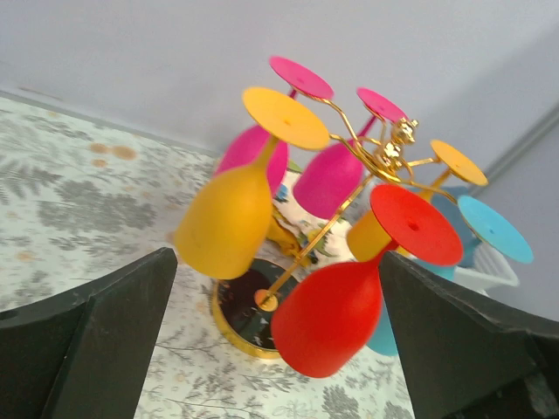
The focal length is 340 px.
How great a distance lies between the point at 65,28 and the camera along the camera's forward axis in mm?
529

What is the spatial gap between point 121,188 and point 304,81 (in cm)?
35.0

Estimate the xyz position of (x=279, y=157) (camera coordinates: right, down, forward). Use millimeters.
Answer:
(-2, -67, 402)

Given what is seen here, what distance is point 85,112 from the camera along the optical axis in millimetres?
636

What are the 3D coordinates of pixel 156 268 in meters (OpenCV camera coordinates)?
(-0.048, 0.021, 0.129)

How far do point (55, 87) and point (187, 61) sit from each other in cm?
23.7

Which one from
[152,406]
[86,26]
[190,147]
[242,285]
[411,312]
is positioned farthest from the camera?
[190,147]

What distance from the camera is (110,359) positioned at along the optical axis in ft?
0.312

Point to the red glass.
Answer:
[348,301]

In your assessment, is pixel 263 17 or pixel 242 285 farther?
pixel 263 17

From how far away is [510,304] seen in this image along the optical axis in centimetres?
84.4

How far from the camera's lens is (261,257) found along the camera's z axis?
57.3cm

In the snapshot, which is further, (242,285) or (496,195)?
(496,195)

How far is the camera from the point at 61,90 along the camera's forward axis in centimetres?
59.8

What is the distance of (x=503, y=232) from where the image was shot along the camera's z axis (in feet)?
0.953

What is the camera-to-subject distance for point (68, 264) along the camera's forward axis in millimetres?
415

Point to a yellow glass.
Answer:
(229,214)

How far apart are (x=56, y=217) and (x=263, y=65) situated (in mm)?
426

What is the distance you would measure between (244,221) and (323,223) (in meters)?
0.360
